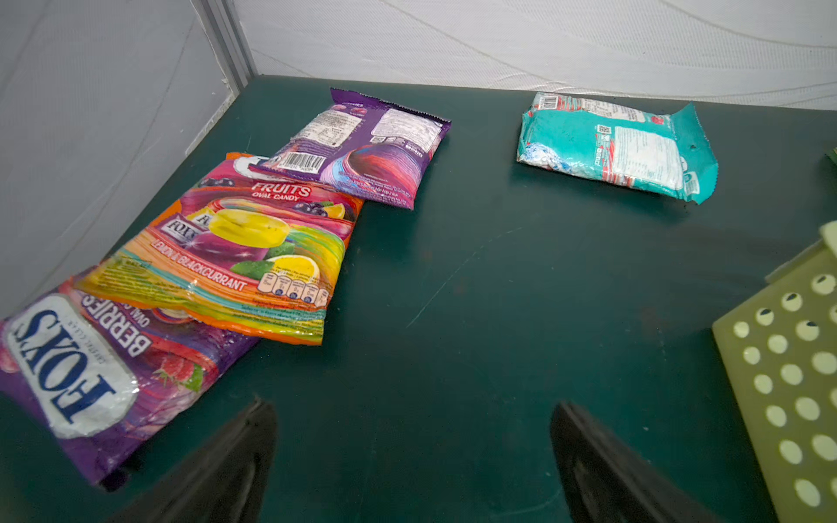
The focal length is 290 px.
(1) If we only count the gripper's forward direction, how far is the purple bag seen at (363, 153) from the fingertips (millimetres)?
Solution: 198
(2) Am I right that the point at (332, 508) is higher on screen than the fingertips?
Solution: no
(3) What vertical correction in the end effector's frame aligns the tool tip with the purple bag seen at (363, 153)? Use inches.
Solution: 1.8 up
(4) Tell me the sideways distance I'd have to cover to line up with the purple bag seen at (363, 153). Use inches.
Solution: 1.7 to the left
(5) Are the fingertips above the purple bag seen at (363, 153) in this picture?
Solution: no
